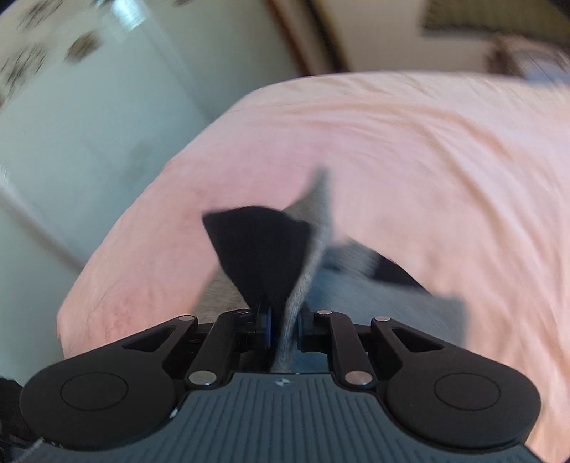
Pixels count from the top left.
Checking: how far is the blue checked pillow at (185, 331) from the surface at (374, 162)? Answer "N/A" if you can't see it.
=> N/A
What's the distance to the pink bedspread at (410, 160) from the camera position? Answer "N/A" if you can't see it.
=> 0.312 m
